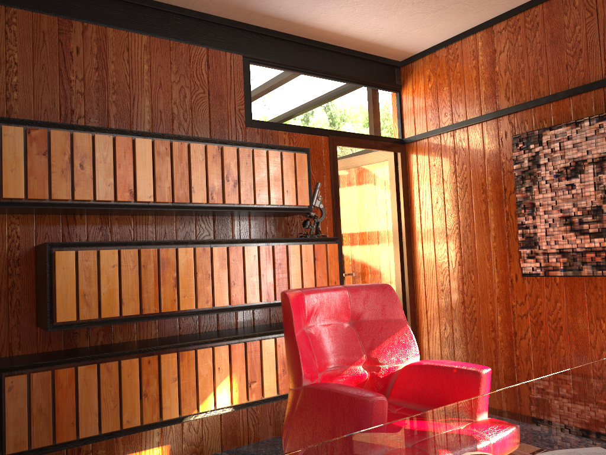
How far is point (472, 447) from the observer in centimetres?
118

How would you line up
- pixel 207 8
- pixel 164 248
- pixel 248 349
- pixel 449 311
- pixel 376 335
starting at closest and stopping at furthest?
pixel 376 335 → pixel 164 248 → pixel 248 349 → pixel 207 8 → pixel 449 311

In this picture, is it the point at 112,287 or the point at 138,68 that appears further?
the point at 138,68

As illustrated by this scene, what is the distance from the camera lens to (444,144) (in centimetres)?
375

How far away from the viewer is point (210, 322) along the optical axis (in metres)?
3.04

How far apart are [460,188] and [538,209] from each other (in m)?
0.64

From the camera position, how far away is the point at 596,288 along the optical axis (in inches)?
114

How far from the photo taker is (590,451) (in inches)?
42.1

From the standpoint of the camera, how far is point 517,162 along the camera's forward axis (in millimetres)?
3222

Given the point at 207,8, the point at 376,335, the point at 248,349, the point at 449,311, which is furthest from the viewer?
the point at 449,311

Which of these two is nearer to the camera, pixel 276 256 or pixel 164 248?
pixel 164 248

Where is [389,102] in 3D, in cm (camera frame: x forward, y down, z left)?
(405, -97, -67)

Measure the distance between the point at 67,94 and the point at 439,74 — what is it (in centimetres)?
249

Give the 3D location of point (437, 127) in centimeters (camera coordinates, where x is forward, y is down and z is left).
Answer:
(381, -73, -98)

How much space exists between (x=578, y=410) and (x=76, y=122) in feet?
8.28

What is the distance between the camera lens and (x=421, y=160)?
12.9ft

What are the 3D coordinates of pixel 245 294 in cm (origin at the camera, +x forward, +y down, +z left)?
(283, 36, 31)

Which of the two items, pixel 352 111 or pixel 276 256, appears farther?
pixel 352 111

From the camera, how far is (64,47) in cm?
270

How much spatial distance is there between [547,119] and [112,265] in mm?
2568

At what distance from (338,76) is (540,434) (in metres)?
2.98

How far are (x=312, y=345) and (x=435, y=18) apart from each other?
7.72ft

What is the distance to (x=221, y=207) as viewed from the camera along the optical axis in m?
2.82
